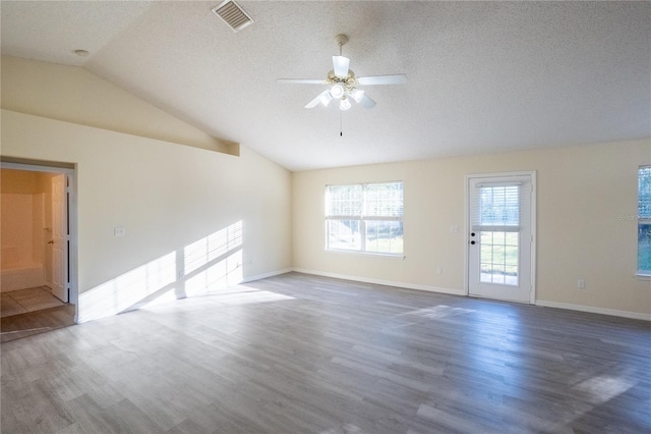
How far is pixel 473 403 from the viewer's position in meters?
2.17

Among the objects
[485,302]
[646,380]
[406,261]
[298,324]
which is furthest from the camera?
[406,261]

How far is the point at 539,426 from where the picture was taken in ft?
6.38

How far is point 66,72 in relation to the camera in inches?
155

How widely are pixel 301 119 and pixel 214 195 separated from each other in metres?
2.23

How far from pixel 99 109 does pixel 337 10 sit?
12.4ft

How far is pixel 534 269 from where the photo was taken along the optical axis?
4500 millimetres

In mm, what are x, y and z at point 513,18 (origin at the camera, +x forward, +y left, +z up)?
(2420, -1558, 1642)

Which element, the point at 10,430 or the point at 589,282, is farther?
the point at 589,282

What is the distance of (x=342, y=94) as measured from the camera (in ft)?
8.64

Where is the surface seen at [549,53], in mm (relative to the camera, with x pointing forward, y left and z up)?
(2691, -2071, 1507)

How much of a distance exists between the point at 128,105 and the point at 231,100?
5.59ft

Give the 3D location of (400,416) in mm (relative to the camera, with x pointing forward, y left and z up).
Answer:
(2049, -525, -1398)

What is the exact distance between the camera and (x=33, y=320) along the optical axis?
12.7 feet

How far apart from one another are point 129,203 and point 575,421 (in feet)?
17.6

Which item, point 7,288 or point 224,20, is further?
point 7,288

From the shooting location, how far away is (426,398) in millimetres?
2229

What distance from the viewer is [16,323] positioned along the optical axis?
3752 mm

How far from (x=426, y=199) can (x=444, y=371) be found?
335 cm

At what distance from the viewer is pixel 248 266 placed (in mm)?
6086

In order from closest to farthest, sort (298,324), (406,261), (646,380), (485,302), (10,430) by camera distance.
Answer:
(10,430) → (646,380) → (298,324) → (485,302) → (406,261)

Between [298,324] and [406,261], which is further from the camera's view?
[406,261]

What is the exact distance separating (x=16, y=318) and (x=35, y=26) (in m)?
3.64
